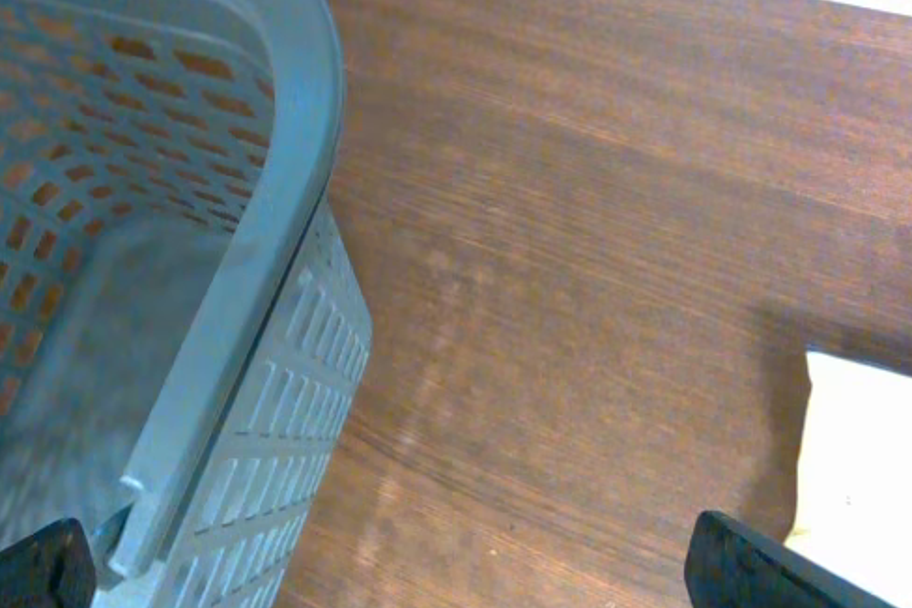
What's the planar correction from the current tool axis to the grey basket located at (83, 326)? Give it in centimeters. left by 22.7 cm and down by 11.7 cm
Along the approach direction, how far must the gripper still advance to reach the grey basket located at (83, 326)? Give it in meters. 0.327 m
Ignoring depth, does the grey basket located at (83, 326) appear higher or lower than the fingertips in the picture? higher
